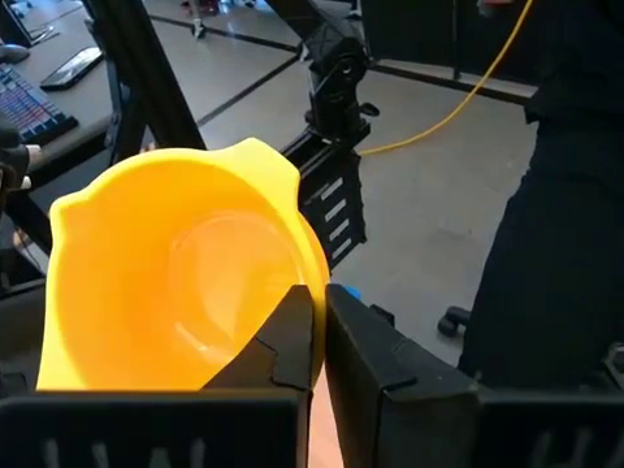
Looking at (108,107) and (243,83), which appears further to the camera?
(243,83)

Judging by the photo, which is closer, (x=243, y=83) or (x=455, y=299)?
(x=455, y=299)

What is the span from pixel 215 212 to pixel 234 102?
2349 mm

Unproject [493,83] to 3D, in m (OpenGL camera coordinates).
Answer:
(0.822, 0.685, -1.985)

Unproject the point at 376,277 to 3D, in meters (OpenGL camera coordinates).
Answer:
(0.205, -0.142, -1.390)

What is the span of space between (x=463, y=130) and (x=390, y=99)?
42.6cm

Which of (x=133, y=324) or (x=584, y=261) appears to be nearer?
(x=133, y=324)

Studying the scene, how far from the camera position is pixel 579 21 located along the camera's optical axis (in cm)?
56.4

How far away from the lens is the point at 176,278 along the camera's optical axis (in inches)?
5.66

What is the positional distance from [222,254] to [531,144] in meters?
1.816

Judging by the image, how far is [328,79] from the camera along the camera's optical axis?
1.832 ft

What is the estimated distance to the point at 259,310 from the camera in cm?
13.9

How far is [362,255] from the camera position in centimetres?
146.3

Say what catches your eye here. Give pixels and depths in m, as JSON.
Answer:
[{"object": "bowl", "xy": [229, 284], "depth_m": 0.142}]

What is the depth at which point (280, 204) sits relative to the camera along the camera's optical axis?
0.105 meters

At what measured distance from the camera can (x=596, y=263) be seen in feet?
1.770

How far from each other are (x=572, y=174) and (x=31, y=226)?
815 mm

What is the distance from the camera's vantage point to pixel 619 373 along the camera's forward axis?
0.936 metres
